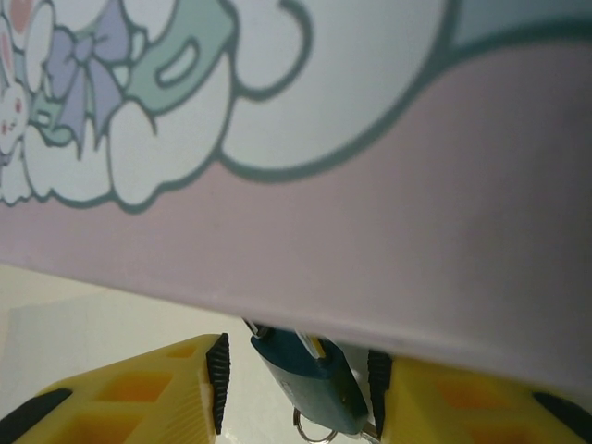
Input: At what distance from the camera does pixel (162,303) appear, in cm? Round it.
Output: 16 centimeters
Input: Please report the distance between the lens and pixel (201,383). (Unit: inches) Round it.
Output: 3 inches
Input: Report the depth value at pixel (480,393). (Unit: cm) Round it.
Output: 7 centimeters
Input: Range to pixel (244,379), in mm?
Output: 128 millimeters
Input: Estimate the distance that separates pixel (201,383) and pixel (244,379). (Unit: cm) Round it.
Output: 6 centimeters
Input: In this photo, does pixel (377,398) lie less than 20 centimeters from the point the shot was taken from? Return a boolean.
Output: True
